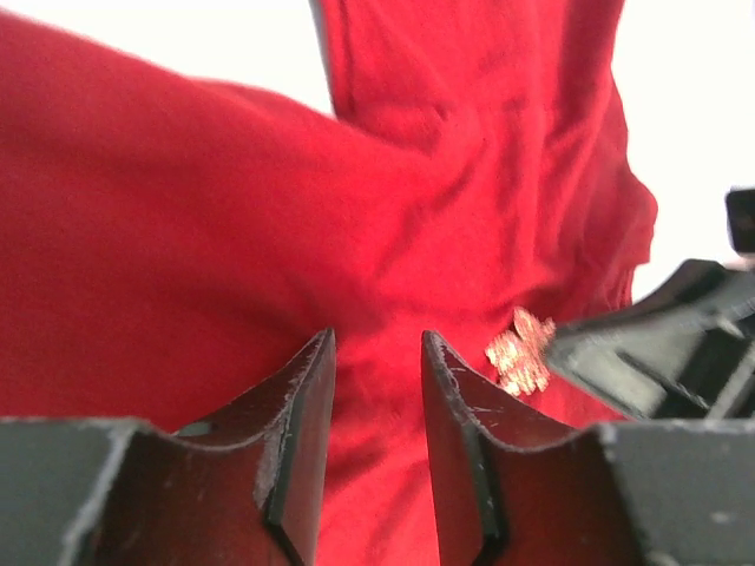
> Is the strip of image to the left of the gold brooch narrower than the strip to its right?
no
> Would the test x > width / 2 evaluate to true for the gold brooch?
yes
